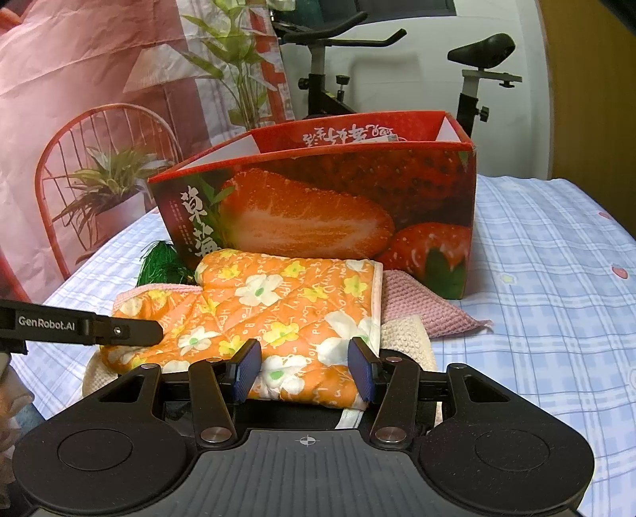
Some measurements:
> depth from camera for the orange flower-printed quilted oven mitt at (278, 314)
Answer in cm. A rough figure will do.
Its depth is about 17 cm.
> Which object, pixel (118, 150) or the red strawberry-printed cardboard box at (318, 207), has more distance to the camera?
pixel (118, 150)
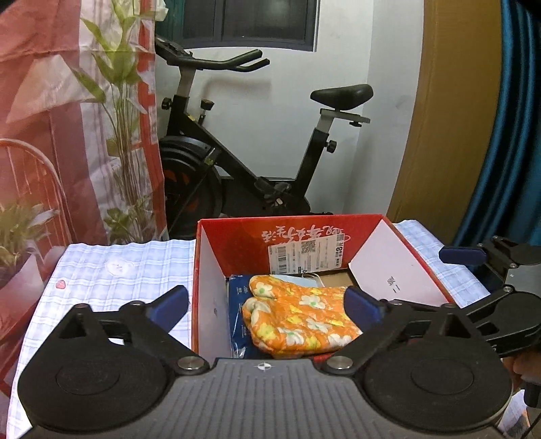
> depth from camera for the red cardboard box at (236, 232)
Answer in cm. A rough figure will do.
Its depth is about 37 cm.
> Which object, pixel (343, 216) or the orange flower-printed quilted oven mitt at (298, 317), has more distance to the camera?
pixel (343, 216)
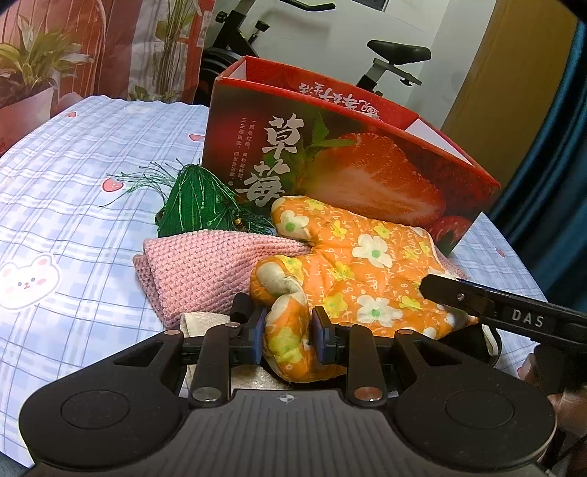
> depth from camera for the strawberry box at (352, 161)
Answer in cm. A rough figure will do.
Its depth is about 22 cm.
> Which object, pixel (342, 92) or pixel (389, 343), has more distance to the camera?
pixel (342, 92)
